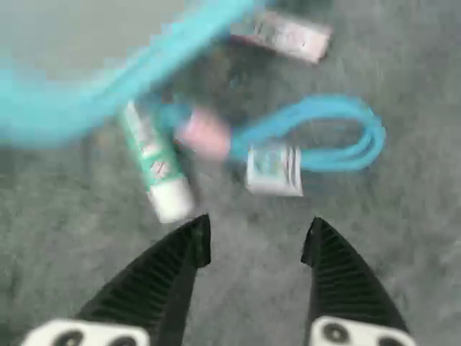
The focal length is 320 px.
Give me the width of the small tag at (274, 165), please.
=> Around 1.3 inches, I'd say.
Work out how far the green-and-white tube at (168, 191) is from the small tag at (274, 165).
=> approx 2.5 inches
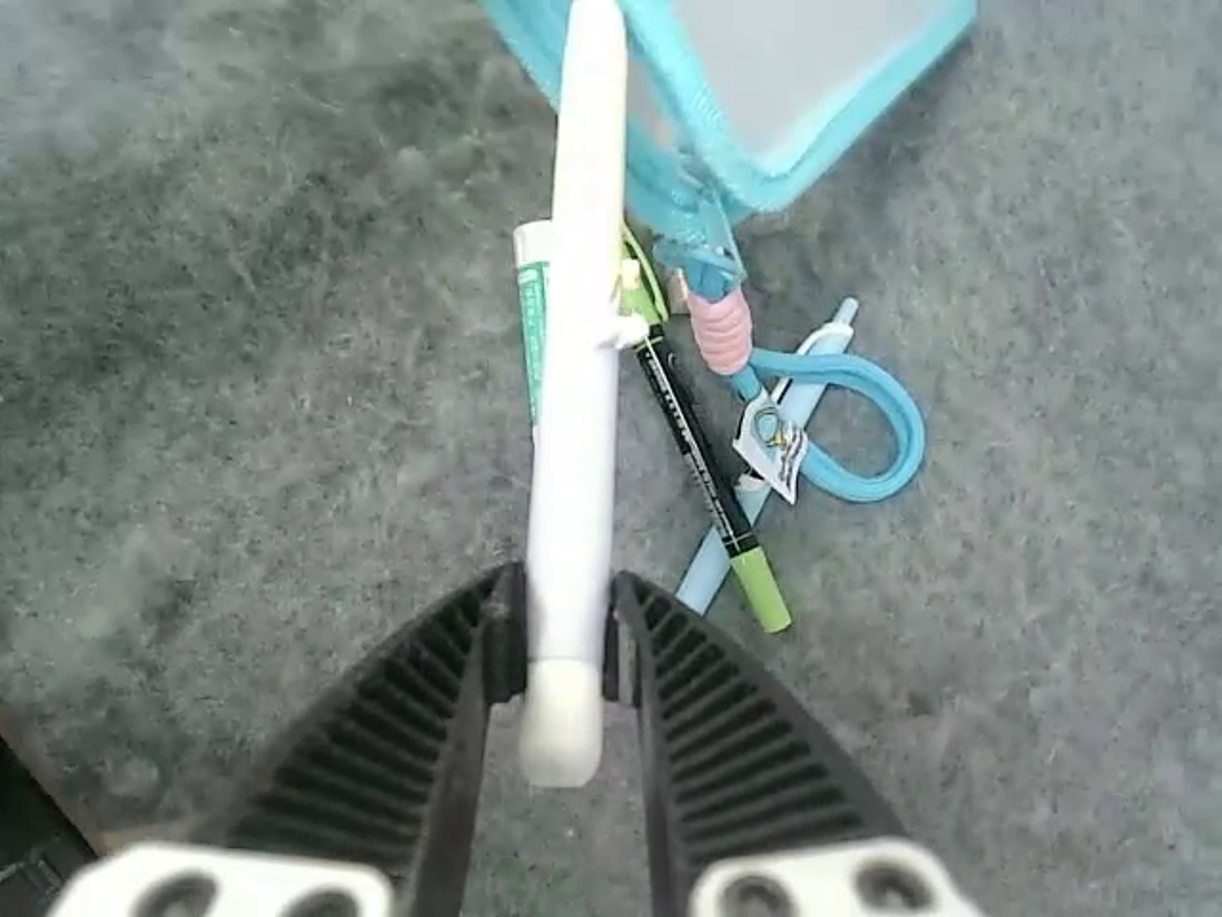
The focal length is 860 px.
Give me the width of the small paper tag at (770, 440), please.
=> Around 1.1 inches, I'd say.
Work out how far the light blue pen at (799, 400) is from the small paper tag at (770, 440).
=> approx 0.7 inches
